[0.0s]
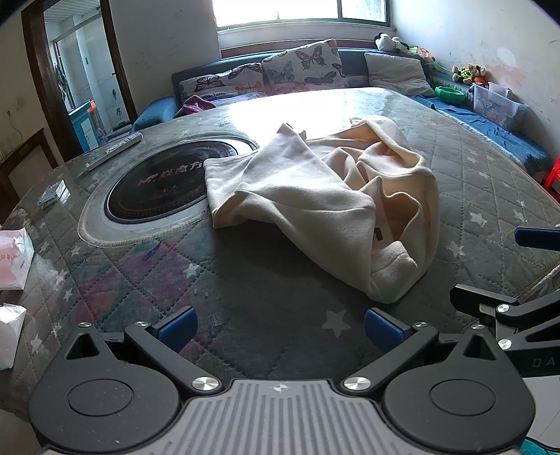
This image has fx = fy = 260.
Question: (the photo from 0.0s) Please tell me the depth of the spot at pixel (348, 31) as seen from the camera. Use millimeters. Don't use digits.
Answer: Two thousand fourteen millimetres.

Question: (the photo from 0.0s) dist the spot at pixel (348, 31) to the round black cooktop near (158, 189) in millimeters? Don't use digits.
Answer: Two thousand nine hundred thirty-eight millimetres.

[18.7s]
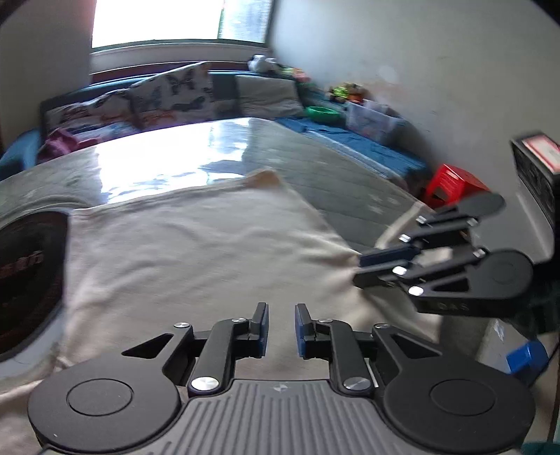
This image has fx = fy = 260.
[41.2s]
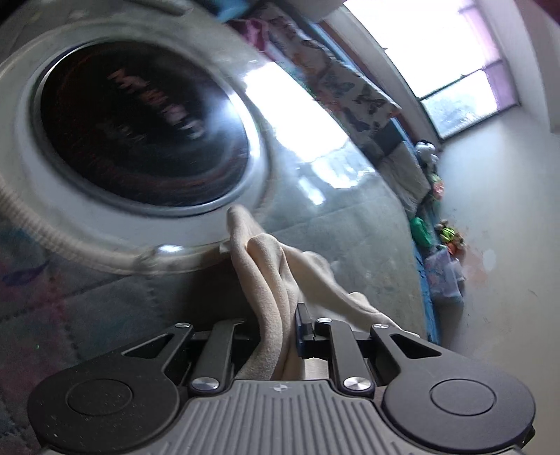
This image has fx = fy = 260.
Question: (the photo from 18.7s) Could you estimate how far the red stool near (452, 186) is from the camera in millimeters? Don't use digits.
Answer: One thousand one hundred ninety-six millimetres.

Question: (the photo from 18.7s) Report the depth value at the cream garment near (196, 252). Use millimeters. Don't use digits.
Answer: Two hundred thirty-one millimetres.

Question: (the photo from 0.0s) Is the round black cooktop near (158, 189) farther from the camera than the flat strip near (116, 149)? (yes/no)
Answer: No.

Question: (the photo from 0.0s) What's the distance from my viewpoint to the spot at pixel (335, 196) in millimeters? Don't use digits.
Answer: One hundred ninety-six millimetres.

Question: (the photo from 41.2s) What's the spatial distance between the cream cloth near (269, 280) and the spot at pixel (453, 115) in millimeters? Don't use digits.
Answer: Three thousand three hundred thirteen millimetres.

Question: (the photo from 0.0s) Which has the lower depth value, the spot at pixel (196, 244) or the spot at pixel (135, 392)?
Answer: The spot at pixel (135, 392).

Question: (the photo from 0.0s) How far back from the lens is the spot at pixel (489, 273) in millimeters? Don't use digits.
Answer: One hundred seventy-three millimetres.

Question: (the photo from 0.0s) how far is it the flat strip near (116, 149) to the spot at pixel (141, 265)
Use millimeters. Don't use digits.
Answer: Four hundred thirty-one millimetres.

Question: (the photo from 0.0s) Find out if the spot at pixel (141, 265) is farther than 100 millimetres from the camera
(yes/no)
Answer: Yes.

